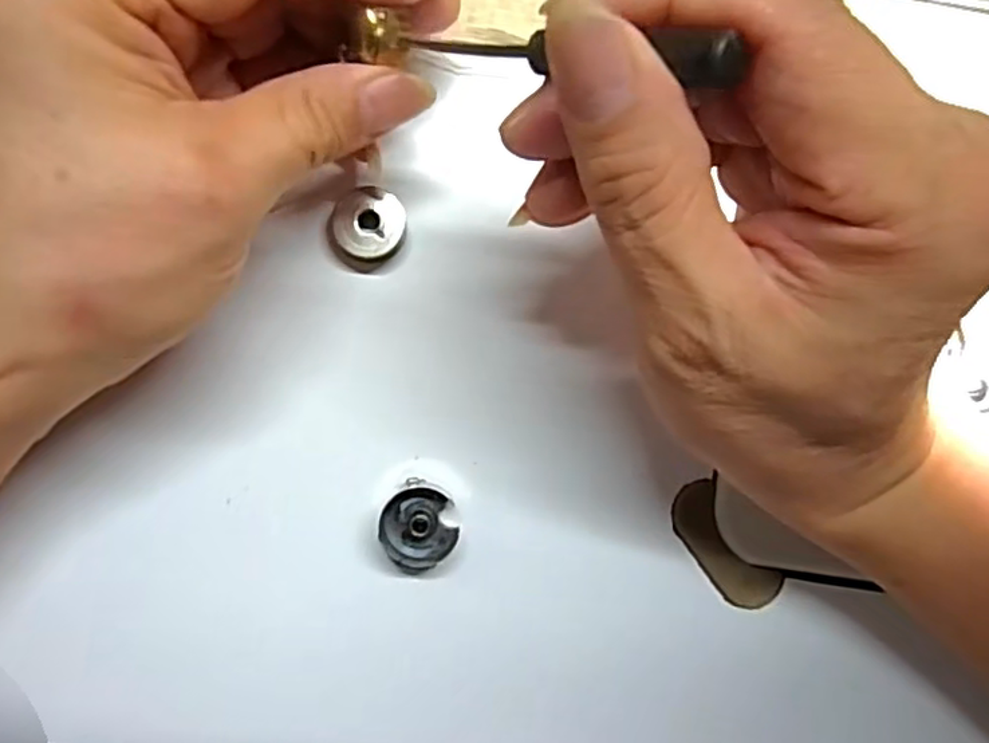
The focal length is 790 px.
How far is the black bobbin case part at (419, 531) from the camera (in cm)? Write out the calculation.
Endpoints: (415, 477), (415, 574)
Actual size ≈ 2.8 cm
Size in the image = 574 − 477 = 97 px
Distance = focal length × actual size / size in the image = 790 × 2.8 / 97 = 22.8 cm
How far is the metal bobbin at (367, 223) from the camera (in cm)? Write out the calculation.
Endpoints: (367, 185), (367, 272)
Actual size ≈ 2.5 cm
Size in the image = 272 − 185 = 87 px
Distance = focal length × actual size / size in the image = 790 × 2.5 / 87 = 22.7 cm
